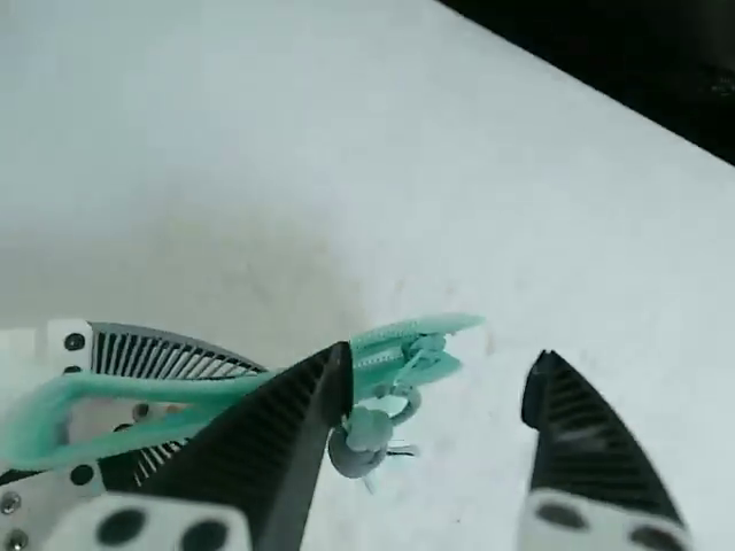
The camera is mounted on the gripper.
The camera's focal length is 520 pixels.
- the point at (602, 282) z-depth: 0.39 m.
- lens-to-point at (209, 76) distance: 0.42 m.
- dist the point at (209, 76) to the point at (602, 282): 0.35 m.
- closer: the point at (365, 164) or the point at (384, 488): The point at (384, 488).
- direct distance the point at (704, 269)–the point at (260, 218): 0.34 m.
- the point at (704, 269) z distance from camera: 0.40 m.
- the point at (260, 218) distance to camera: 0.38 m.
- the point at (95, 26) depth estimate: 0.42 m.
